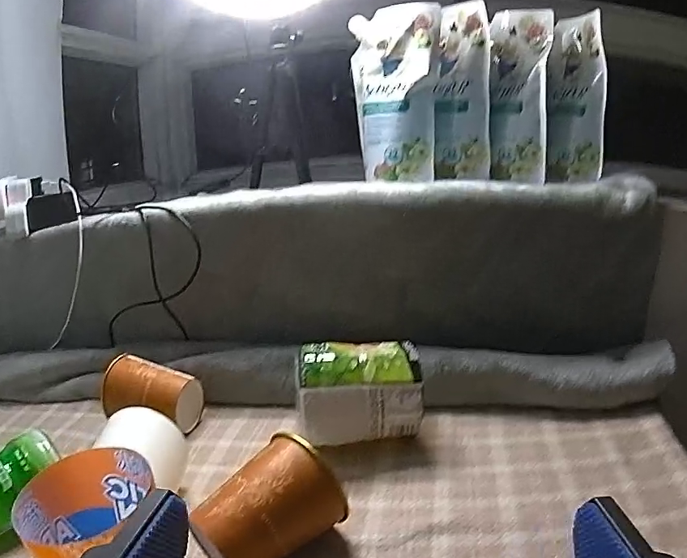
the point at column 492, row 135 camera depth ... 54.8 centimeters.
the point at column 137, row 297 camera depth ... 52.0 centimeters.
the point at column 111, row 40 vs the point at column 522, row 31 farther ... The point at column 111, row 40.
